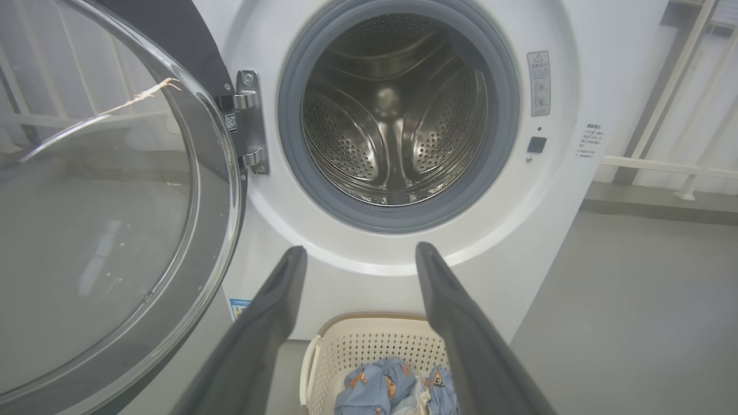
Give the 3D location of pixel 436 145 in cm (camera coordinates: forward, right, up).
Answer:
(75.0, 17.4, 20.7)

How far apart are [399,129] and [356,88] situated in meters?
0.15

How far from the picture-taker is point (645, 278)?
2.975 feet

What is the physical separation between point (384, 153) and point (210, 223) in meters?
0.54

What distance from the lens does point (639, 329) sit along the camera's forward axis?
72.1 centimetres

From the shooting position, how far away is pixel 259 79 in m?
0.36

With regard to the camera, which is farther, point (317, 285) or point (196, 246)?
point (317, 285)

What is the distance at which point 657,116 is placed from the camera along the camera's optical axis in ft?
3.97

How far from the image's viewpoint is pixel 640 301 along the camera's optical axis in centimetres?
81.5

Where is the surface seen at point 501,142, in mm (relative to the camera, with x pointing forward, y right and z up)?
(402, 188, 116)

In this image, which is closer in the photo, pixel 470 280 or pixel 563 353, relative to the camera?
pixel 470 280

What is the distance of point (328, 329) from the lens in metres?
0.50

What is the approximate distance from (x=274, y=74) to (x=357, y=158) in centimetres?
40.8

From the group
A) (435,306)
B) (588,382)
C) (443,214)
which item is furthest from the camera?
(588,382)

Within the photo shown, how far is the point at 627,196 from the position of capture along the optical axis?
4.418 ft

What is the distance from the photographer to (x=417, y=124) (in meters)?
0.73

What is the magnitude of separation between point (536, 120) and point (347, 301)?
430 millimetres
